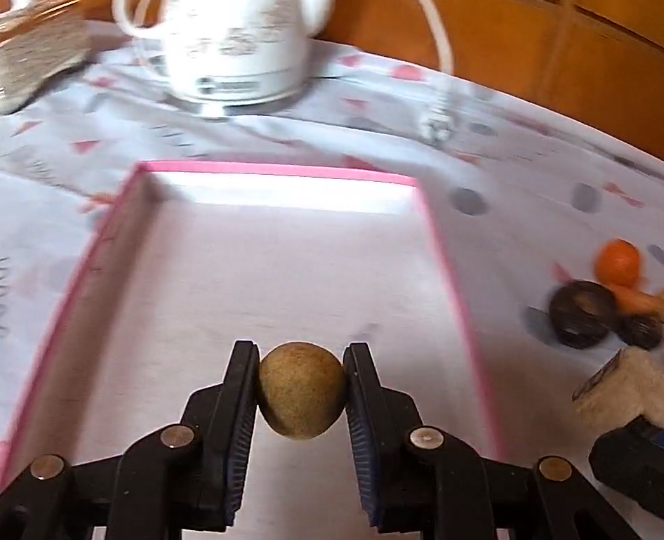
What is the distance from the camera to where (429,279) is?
25.3 centimetres

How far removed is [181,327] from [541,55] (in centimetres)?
48.0

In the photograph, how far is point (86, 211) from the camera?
0.26m

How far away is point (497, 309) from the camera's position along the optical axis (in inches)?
9.62

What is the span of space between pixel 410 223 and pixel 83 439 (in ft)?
0.76

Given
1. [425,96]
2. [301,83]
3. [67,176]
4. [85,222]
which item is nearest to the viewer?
[85,222]

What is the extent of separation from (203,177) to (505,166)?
0.860 ft

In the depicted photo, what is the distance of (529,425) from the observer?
19.1 centimetres

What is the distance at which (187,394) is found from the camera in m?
0.18

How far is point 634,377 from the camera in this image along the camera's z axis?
111 millimetres

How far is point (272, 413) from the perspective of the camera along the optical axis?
10.6 centimetres

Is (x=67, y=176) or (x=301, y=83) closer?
(x=67, y=176)

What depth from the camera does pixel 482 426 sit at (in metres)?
0.17

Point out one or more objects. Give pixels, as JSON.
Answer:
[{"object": "pink tray", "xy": [450, 271]}]

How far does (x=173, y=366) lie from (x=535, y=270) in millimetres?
236

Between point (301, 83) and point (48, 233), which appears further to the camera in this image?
point (301, 83)

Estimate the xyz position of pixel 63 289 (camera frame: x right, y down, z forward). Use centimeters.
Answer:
(-15.3, 1.4, 21.3)

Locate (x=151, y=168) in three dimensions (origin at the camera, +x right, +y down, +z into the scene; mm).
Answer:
(-118, -65, 259)
